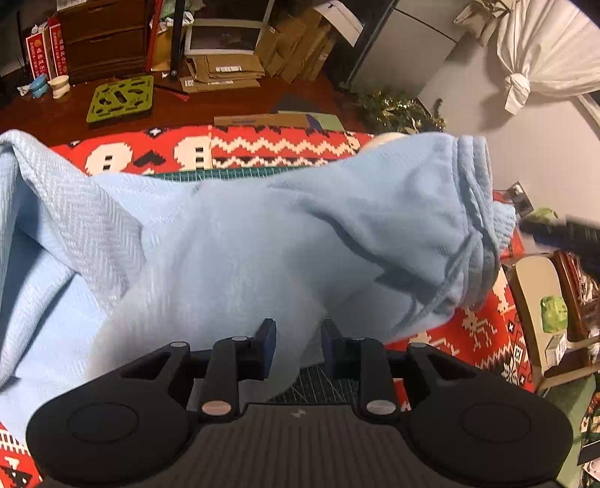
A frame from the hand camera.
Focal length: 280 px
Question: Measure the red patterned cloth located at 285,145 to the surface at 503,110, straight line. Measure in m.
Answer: 1.483

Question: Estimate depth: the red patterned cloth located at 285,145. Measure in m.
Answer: 0.394

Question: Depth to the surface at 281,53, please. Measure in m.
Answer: 1.206

